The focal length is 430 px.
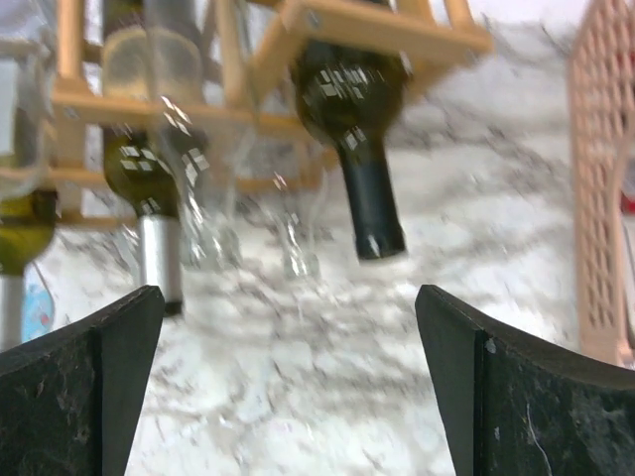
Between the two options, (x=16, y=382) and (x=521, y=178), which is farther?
(x=521, y=178)

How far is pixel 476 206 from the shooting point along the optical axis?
0.390 metres

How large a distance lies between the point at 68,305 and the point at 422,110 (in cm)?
45.9

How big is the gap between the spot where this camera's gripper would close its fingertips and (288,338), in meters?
0.280

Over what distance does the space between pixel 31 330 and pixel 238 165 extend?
444 millimetres

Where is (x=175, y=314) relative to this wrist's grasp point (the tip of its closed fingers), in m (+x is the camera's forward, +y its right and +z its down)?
(0.138, -0.087, 0.032)

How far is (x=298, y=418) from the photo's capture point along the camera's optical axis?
39.8cm

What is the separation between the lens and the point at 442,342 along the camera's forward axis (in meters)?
0.124

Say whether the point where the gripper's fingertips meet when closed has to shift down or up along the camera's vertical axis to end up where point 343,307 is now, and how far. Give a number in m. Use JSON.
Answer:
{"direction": "down", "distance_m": 0.046}

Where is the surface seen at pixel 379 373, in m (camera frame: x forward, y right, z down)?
(0.385, 0.055, 0.121)

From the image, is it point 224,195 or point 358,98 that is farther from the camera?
point 358,98

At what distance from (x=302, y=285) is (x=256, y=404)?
4.84 inches

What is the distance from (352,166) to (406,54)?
69mm

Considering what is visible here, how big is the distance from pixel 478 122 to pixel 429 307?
1.049 ft

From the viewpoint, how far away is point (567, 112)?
1.260 feet

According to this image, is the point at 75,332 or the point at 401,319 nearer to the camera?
the point at 75,332

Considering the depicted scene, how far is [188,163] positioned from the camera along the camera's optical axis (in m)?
0.220

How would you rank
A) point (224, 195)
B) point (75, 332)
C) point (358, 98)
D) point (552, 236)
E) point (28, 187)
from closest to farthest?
point (75, 332)
point (224, 195)
point (358, 98)
point (28, 187)
point (552, 236)

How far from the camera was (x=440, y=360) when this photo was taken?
0.127 metres

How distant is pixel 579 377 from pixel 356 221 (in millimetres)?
189

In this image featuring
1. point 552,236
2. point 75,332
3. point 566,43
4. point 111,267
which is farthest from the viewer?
point 111,267

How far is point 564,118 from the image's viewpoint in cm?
38.4

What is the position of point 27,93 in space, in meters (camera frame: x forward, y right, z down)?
(0.321, -0.222, -0.110)

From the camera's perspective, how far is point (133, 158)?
0.296 metres

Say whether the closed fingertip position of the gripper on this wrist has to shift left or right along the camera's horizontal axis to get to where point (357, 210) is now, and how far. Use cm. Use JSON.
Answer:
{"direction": "right", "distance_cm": 3.3}

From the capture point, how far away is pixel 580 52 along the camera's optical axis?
1.166 ft

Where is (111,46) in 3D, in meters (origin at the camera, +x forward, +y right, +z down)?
(0.309, -0.150, -0.140)
